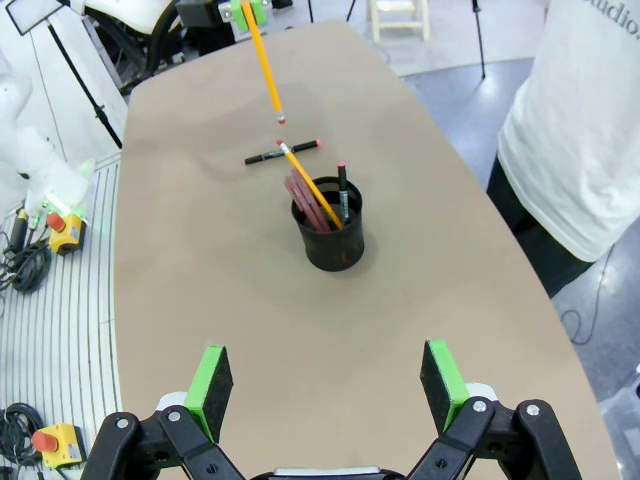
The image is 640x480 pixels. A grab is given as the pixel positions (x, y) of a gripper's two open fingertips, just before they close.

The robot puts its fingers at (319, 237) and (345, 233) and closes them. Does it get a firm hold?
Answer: No

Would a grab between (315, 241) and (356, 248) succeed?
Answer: No

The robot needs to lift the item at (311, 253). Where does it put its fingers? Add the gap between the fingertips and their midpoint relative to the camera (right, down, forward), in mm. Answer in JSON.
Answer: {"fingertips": [[295, 239], [366, 239]], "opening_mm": 86, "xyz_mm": [12, -10, 433]}

